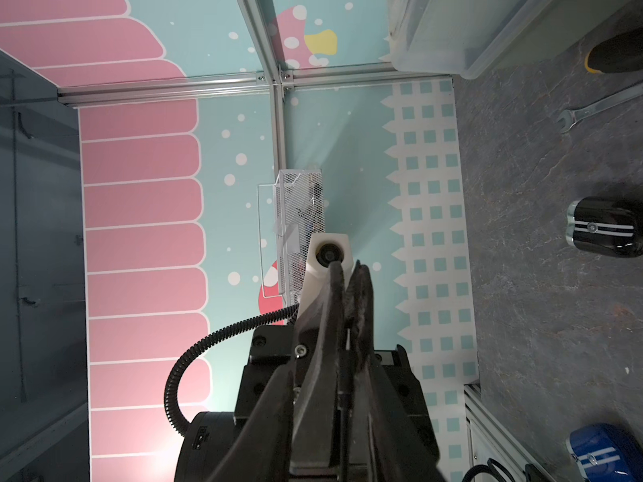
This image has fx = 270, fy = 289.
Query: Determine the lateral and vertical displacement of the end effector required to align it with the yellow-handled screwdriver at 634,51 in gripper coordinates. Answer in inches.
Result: To center the yellow-handled screwdriver at 634,51 on the tool axis, the gripper moves 11 inches to the right and 5 inches up.
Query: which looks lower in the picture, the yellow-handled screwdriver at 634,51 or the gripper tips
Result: In the picture, the gripper tips appear lower than the yellow-handled screwdriver at 634,51.
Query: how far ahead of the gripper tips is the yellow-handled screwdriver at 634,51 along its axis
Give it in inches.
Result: The forward offset of the yellow-handled screwdriver at 634,51 from the gripper's fingertips along the approach axis is 9 inches.
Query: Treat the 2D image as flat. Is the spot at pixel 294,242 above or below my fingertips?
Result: In the 2D image, the spot at pixel 294,242 is above the fingertips.
